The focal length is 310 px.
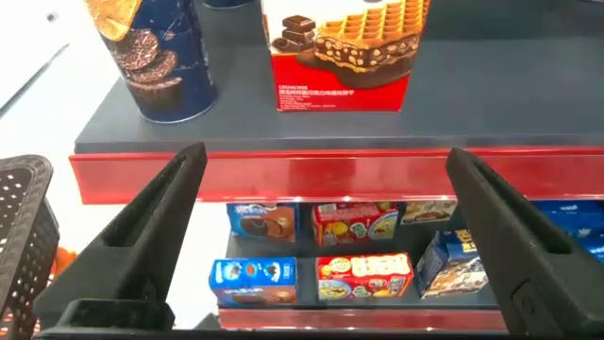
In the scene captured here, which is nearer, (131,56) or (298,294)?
(131,56)

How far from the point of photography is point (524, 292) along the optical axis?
0.080 meters

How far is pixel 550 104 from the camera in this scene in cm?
22.9

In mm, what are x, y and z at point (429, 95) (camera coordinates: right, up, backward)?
(101, 61, -240)

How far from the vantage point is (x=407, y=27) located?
0.610 ft

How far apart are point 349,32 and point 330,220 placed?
0.415m

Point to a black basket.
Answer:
(23, 235)

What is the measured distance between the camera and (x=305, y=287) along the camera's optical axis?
21.60 inches

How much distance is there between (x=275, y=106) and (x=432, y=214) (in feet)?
1.525

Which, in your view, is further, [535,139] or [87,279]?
[535,139]

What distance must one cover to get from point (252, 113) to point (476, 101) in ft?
0.561

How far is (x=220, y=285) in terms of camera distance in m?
0.498

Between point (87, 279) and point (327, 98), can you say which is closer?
point (87, 279)

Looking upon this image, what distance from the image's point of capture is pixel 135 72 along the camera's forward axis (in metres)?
0.202

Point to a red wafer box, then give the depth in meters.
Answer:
(344,52), 0.198 meters

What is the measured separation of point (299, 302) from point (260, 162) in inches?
15.59

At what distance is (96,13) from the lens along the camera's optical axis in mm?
180

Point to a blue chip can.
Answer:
[151,57]

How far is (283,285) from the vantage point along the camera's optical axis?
0.496 metres

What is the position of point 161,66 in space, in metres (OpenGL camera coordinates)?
(-0.092, 0.070, -0.201)
